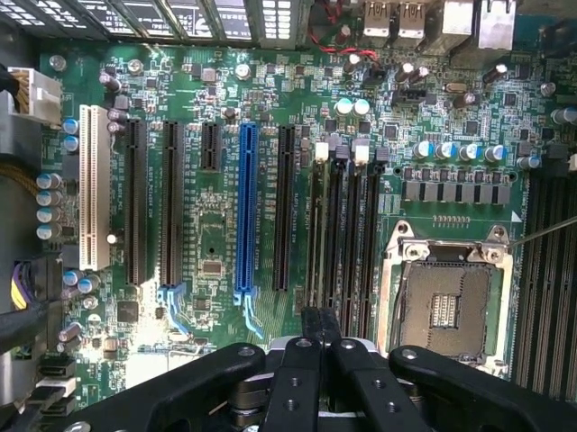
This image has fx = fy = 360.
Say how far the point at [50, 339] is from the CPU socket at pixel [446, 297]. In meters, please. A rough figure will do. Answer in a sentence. Measured point to point, the point at [50, 339] and the CPU socket at pixel [446, 297] are 0.22 meters apart.
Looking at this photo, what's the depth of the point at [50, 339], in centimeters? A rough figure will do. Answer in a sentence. The range from the camera to the point at [50, 339] is 19 centimeters.
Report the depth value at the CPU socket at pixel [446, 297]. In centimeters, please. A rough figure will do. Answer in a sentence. The camera sees the CPU socket at pixel [446, 297] at a depth of 20 centimeters.
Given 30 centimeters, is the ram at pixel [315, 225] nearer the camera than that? Yes
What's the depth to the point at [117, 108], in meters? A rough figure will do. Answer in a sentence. The point at [117, 108] appears at a camera distance of 0.19 meters.
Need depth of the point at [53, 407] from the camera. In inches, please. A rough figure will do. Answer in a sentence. The point at [53, 407] has a depth from the camera of 8 inches.
